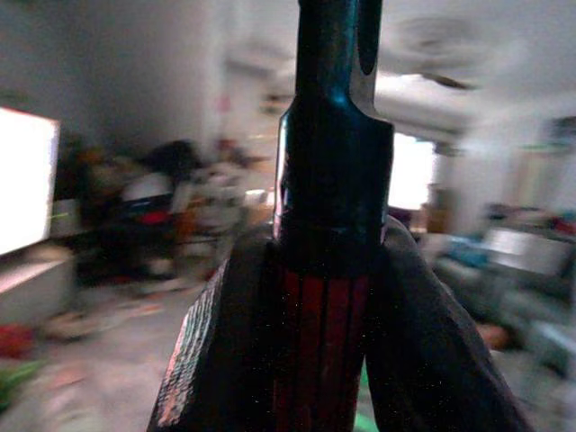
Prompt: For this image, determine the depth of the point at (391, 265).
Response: It's about 7.3 cm away.

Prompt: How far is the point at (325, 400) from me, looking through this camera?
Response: I'd estimate 7.8 cm.

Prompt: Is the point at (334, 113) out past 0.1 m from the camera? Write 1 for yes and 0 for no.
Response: 0

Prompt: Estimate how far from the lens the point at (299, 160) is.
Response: The camera is 6.6 cm from the point at (299, 160).

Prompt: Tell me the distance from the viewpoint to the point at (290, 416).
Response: That's 8.2 cm.

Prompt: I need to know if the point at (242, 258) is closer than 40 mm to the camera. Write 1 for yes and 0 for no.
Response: 0

